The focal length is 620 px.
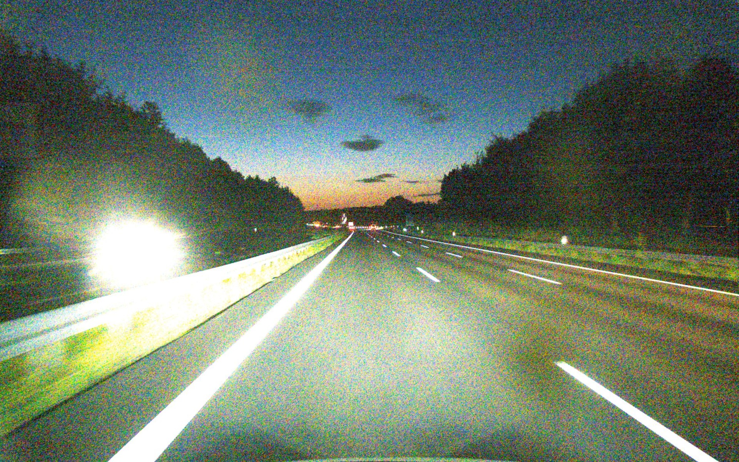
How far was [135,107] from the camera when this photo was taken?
78172 millimetres

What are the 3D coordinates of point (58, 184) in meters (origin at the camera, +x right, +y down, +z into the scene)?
(-27.88, -3.56, 54.65)

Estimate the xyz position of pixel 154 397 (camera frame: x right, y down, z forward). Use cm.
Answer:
(-201, 147, 565)

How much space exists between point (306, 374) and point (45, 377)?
2606mm

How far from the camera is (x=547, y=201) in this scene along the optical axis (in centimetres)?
6528

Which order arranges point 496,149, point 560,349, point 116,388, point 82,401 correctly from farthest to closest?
point 496,149 > point 560,349 > point 116,388 > point 82,401

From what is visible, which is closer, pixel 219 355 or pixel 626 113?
pixel 219 355

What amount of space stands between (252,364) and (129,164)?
67107 mm

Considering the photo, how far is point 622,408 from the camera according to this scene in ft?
18.6

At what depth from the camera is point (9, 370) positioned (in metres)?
6.11

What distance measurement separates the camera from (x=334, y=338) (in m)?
8.73

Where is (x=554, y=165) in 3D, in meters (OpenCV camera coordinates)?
(14.22, -4.66, 49.36)

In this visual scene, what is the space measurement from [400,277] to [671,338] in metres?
11.6

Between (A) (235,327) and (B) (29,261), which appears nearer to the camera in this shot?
(A) (235,327)

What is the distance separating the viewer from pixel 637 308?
12886mm

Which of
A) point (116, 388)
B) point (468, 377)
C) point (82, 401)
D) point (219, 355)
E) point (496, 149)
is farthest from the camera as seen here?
point (496, 149)

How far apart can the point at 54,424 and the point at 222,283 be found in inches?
342

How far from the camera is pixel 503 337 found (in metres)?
9.16

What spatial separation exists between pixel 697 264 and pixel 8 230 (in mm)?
46269

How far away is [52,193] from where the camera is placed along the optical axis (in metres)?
53.4

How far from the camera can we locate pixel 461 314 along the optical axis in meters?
11.4

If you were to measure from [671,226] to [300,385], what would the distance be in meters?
40.6

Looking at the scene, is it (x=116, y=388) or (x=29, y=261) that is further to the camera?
(x=29, y=261)
